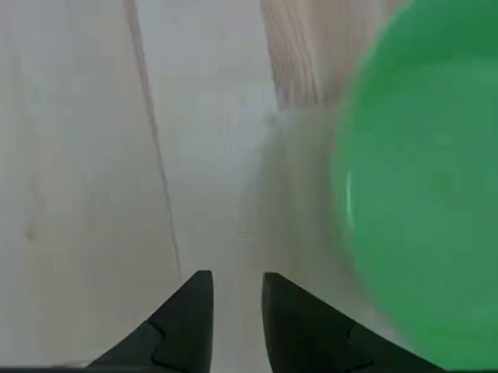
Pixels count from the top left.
How far do I need to slide sideways to line up with the green bowl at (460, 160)? A rough figure will do.
Answer: Approximately 8 centimeters to the right.
In the tool frame, what's the up-or-down component of the offset to the green bowl from the tool axis? A rough figure will do.
Answer: Just 3 centimeters up.
Along the approach direction, how far is the green bowl past the fingertips? A rough figure will do.
Answer: Roughly 4 centimeters.
